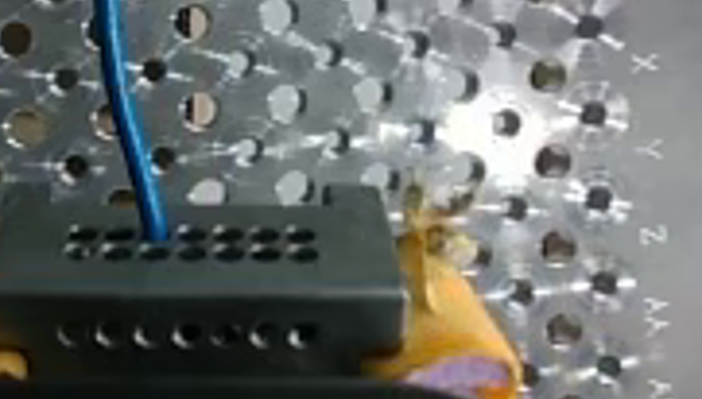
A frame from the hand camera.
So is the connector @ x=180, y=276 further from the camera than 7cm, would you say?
Yes.
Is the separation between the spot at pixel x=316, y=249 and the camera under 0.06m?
No.
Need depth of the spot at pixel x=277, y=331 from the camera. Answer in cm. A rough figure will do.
11cm.
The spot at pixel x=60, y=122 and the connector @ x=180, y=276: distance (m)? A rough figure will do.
0.15m.
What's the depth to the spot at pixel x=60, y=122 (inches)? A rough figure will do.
10in.
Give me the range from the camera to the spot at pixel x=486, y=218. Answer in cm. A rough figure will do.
28cm.
